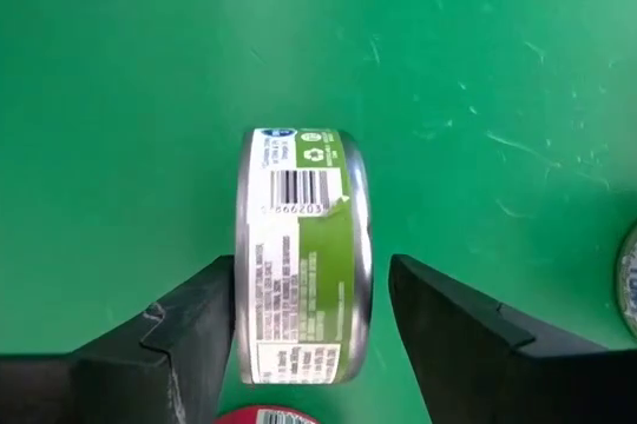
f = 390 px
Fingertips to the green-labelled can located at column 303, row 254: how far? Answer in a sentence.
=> The distance from the fingertips to the green-labelled can located at column 303, row 254 is 2.0 centimeters.
